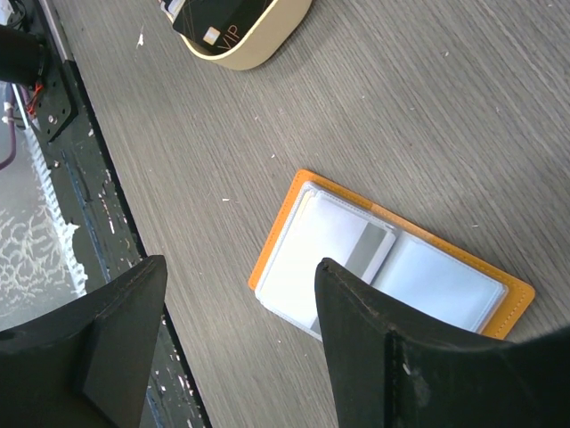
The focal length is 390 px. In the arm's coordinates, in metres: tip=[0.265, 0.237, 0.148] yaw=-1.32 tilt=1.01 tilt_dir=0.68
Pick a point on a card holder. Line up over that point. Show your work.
Card holder: pixel (332, 225)
Going straight down, the gripper lands at: (342, 247)
Offset right in the picture ~ -0.006 m
Offset up in the picture ~ 0.014 m
Picture right, in the arm's axes = (cos(yaw), sin(yaw)) = (cos(-1.32), sin(-1.32)) = (0.248, -0.969)
Picture up, in the arm's axes = (-sin(yaw), cos(yaw)) = (0.969, 0.248)
Move = offset right * picture right + offset up * picture up = -0.006 * (0.248, -0.969) + 0.014 * (0.969, 0.248) = (0.012, 0.009) m
Target = tip + move = (0.265, 0.237) + (0.012, 0.009) = (0.277, 0.246) m
Length of the move = sqrt(0.012**2 + 0.009**2) = 0.015 m
Lined up to begin with (within 0.02 m)? 0.015 < 0.02, so yes
